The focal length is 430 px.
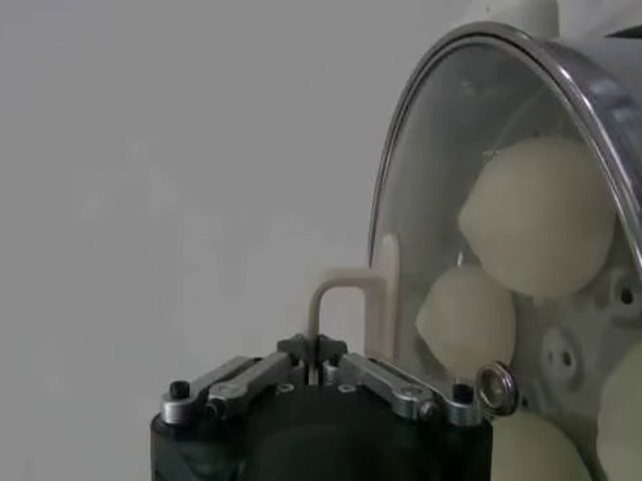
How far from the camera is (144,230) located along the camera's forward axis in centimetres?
51.5

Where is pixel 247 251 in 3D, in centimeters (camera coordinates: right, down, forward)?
(-9.2, 1.4, 53.2)

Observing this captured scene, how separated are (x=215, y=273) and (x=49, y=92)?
308mm

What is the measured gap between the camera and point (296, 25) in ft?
1.75

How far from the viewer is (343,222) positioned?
551mm

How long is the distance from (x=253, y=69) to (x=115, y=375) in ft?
1.38

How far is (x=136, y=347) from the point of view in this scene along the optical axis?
1.708 feet

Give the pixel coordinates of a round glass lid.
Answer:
[598, 157]

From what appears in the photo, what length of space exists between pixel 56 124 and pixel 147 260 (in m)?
0.20

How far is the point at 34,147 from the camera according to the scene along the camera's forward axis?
20.09 inches

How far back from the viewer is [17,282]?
512 millimetres

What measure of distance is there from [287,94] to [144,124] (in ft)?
0.59

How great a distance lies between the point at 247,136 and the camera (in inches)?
20.75

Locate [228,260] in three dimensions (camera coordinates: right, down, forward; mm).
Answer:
(-116, 25, 529)

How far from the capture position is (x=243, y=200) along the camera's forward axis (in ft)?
1.74
